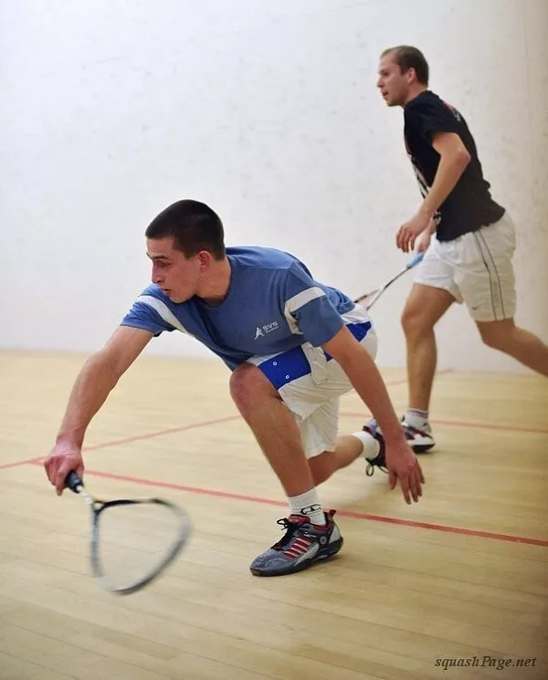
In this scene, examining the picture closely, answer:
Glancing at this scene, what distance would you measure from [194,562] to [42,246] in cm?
501

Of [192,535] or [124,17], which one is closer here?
[192,535]

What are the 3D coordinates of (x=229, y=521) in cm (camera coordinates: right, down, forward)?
(-10, 40, 205)

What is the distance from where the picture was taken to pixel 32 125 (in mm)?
6402

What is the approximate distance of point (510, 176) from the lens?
4312 millimetres

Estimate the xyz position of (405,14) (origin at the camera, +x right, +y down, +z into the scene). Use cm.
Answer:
(65, -160, 453)

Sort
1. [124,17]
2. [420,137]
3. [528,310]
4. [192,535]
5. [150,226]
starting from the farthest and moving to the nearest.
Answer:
[124,17] > [528,310] > [420,137] > [192,535] > [150,226]

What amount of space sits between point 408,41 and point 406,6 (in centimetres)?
17

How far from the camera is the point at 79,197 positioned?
6176 mm

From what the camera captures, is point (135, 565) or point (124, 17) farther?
point (124, 17)

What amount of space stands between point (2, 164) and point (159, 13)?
181cm

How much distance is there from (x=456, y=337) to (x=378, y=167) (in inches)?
38.1

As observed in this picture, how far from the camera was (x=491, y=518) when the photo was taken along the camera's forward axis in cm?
197

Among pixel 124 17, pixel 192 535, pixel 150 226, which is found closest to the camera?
pixel 150 226

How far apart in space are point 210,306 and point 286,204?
349 cm

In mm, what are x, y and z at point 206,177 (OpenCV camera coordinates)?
(-400, -969, 5492)

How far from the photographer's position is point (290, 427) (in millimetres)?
1769

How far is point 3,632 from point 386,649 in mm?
600

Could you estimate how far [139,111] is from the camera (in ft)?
18.8

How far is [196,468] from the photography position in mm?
2619

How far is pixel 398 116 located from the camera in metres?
4.65

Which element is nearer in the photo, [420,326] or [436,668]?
[436,668]

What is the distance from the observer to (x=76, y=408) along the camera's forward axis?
1.53 meters
